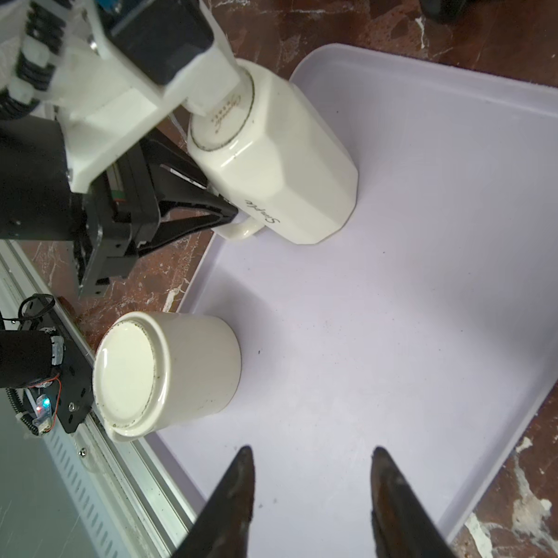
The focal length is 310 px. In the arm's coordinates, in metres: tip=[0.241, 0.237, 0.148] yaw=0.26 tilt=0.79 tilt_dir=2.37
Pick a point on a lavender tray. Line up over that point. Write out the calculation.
Lavender tray: at (453, 241)
Going straight down, the gripper lands at: (403, 398)
Error right in the image ~ 0.040 m
Error up in the image ~ 0.098 m
Image right, in the arm's axes = (cos(yaw), sin(yaw)) = (cos(0.26), sin(0.26)) = (0.966, 0.257)
Image up, in the arm's axes = (-sin(yaw), cos(yaw)) = (-0.257, 0.966)
Move = error right * image right + error up * image up = 0.040 * (0.966, 0.257) + 0.098 * (-0.257, 0.966) = (0.013, 0.105) m
Goal = tip + move = (0.241, 0.237) + (0.013, 0.105) = (0.254, 0.342) m
Length of the move = sqrt(0.013**2 + 0.105**2) = 0.106 m
Lined up already (within 0.02 m)? 0.106 >= 0.02, so no
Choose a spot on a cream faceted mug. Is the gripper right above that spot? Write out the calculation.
Cream faceted mug: at (273, 160)
Going straight down, the gripper lands at: (403, 398)
Error right in the image ~ -0.047 m
Error up in the image ~ 0.128 m
Image right, in the arm's axes = (cos(yaw), sin(yaw)) = (cos(0.26), sin(0.26)) = (0.966, 0.257)
Image up, in the arm's axes = (-sin(yaw), cos(yaw)) = (-0.257, 0.966)
Move = error right * image right + error up * image up = -0.047 * (0.966, 0.257) + 0.128 * (-0.257, 0.966) = (-0.078, 0.112) m
Goal = tip + move = (0.241, 0.237) + (-0.078, 0.112) = (0.163, 0.349) m
Length of the move = sqrt((-0.078)**2 + 0.112**2) = 0.136 m
Lined up (within 0.02 m)? 0.136 >= 0.02, so no
